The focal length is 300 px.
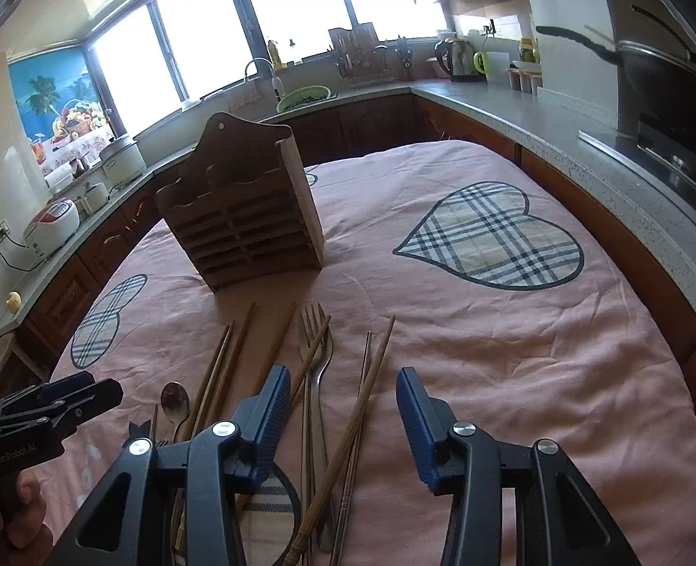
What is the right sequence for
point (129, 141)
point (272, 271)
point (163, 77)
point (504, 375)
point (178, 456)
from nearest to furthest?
1. point (178, 456)
2. point (504, 375)
3. point (272, 271)
4. point (129, 141)
5. point (163, 77)

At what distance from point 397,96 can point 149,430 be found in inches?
55.74

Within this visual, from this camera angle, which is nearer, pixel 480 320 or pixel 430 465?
pixel 430 465

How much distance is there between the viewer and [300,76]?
1.438 m

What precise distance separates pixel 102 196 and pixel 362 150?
1.339 m

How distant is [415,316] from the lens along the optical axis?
234mm

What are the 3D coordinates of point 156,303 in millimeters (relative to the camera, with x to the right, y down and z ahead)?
(-265, 26, 348)

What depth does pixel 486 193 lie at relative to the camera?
0.338 meters

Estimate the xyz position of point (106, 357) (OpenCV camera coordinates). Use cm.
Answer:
(-32.7, 9.6, 29.0)

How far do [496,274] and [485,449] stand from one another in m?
0.204

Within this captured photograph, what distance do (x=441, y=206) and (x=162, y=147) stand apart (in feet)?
7.013

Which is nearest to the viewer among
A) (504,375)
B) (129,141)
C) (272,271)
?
(504,375)

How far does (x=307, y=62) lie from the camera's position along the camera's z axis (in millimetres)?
1390

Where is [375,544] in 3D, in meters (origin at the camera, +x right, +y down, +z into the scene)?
(0.017, 0.145, 0.116)

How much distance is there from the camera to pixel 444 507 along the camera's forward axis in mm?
124

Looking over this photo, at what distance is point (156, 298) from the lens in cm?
35.7

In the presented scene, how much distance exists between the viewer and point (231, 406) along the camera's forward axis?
208 mm

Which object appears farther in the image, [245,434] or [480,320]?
[480,320]

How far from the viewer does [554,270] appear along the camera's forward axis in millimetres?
223

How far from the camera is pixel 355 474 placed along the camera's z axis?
0.500ft

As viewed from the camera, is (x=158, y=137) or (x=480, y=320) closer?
(x=480, y=320)

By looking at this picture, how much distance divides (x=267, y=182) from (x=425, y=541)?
0.940ft

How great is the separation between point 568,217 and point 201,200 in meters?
0.405
